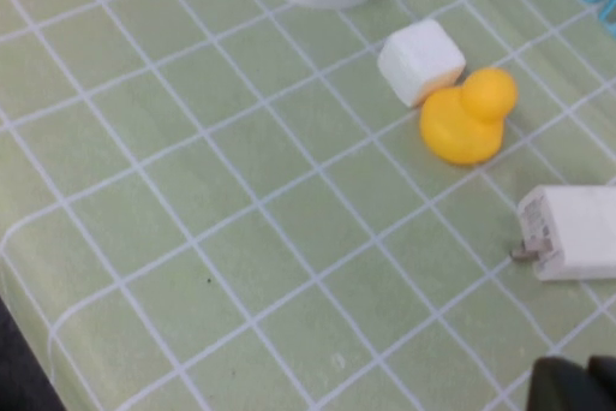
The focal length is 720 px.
how wide the small white cube seen at (420, 61) is in cm? Roughly is fine. Just the number. Answer: 4
Looking at the picture, what's the actual width of the yellow toy duck in cm? Roughly is fine. Just the number. Answer: 5
What's the 3D distance the small white cube seen at (420, 61) to the yellow toy duck seen at (464, 118) in cm? Roughly is fine. Just the number. Answer: 4
